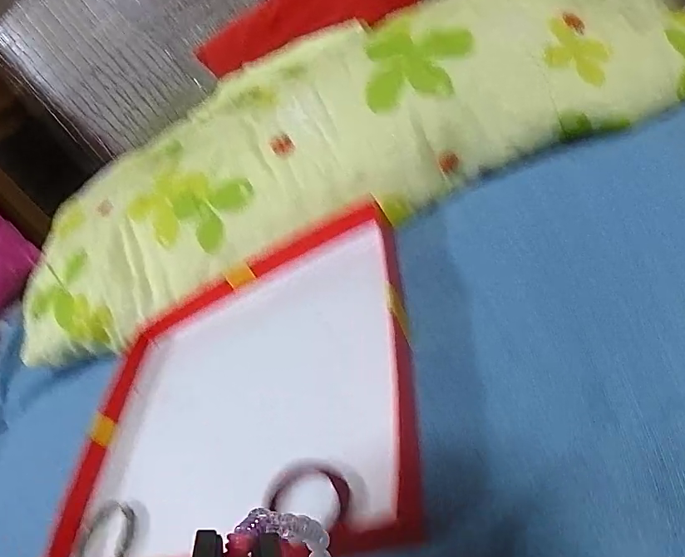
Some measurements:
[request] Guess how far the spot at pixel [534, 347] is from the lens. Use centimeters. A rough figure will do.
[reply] 25 centimeters
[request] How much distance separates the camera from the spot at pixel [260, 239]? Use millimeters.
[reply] 444 millimeters
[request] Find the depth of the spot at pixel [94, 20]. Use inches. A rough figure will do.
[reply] 34 inches
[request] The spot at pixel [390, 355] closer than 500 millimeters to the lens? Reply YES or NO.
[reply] YES
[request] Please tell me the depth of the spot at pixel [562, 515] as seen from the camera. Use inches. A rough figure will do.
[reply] 7 inches
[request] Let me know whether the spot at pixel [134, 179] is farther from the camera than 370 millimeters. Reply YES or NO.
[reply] YES
